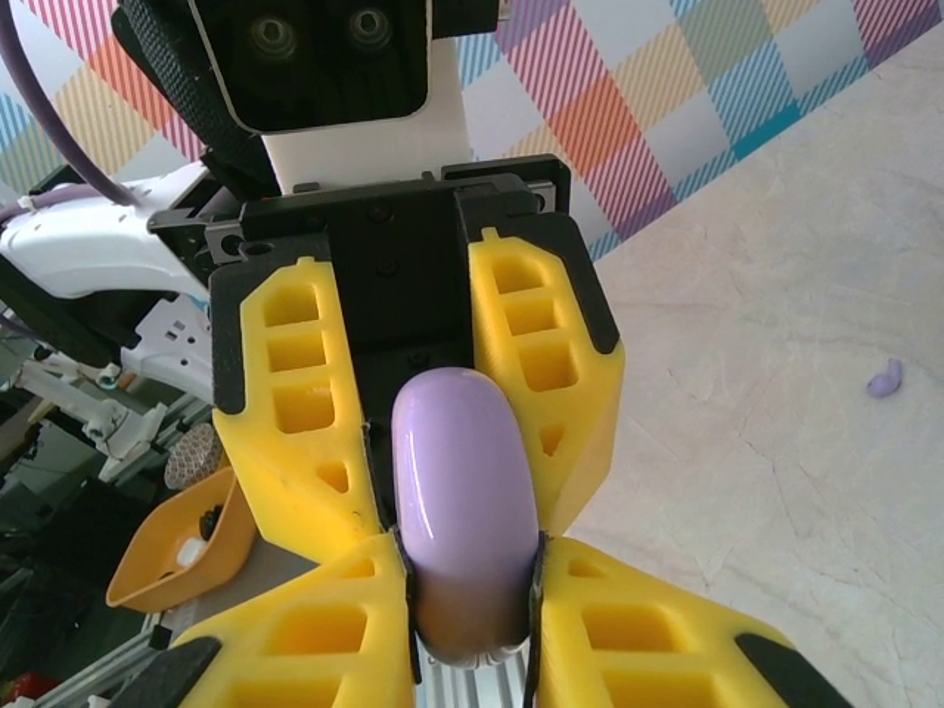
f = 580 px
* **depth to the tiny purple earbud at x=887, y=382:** 0.400 m
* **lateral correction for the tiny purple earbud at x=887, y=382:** Right
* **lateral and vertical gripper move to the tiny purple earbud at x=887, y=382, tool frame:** Right: 0.292 m, down: 0.121 m
